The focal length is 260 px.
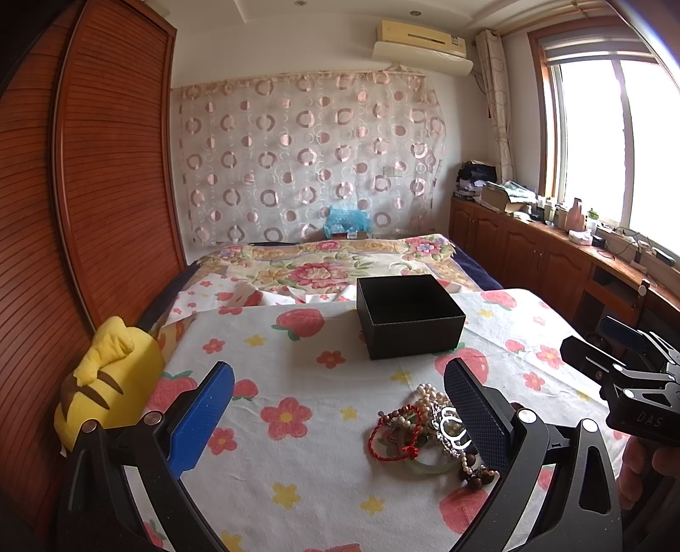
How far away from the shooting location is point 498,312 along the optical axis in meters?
0.41

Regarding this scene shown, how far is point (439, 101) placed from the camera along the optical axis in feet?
5.72

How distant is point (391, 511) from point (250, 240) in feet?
7.35

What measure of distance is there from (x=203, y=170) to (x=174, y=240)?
1045mm

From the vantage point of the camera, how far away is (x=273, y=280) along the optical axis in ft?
3.86

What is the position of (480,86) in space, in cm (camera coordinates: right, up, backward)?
(133.9, 191.6, -164.1)

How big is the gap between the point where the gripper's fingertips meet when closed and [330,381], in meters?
0.19

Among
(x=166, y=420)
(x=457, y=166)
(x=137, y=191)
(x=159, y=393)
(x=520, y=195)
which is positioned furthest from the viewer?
(x=457, y=166)

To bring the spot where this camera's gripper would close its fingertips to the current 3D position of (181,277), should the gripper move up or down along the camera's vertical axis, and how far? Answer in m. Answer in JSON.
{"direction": "up", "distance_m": 0.088}

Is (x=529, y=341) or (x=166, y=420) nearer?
(x=166, y=420)

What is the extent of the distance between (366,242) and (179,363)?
131.5 cm

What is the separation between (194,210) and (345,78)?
1702mm

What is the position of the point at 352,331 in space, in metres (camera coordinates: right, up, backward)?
(0.019, -0.064, -0.387)

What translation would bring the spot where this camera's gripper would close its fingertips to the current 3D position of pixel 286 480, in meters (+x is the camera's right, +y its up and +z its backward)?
(-0.047, -0.138, -0.055)

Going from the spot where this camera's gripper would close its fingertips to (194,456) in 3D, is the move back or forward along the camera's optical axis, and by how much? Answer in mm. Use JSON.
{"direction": "back", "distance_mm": 67}

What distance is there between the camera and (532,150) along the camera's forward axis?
4.687ft

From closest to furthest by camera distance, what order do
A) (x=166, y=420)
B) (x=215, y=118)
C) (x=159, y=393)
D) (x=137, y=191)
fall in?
(x=166, y=420), (x=159, y=393), (x=137, y=191), (x=215, y=118)

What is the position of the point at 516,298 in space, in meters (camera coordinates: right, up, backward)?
(0.366, -0.021, -0.452)

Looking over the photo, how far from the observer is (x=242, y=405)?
0.26 m

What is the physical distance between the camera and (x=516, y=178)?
1.70 metres

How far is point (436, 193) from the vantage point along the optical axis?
2.14m

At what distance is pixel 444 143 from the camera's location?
1.93 metres

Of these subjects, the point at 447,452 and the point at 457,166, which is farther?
the point at 457,166

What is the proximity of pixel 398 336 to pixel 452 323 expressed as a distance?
7.5 cm

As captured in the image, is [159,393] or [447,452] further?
[159,393]

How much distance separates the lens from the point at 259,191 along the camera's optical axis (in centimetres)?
197.8

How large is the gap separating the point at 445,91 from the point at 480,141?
0.58 metres
